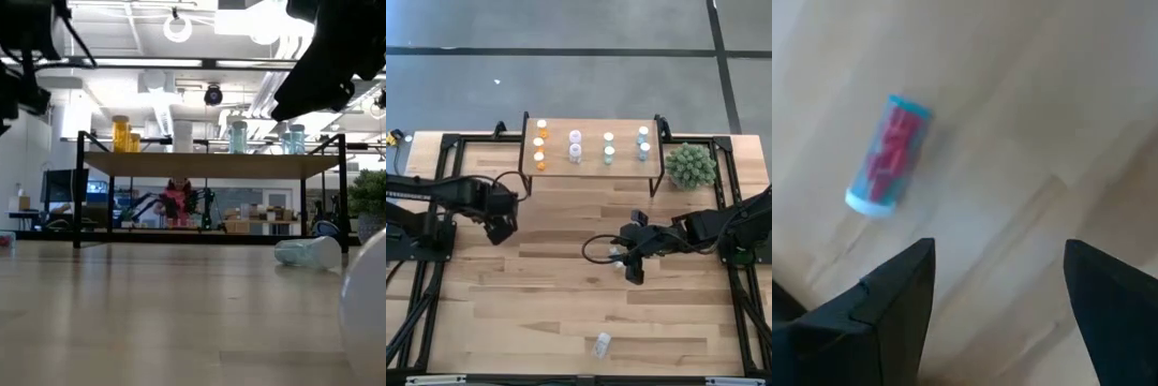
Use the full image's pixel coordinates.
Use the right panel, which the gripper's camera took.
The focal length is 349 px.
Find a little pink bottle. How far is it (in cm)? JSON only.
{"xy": [886, 155], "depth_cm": 19.9}
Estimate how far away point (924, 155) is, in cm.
19.6
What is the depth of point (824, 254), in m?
0.219
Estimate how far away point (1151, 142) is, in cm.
17.3
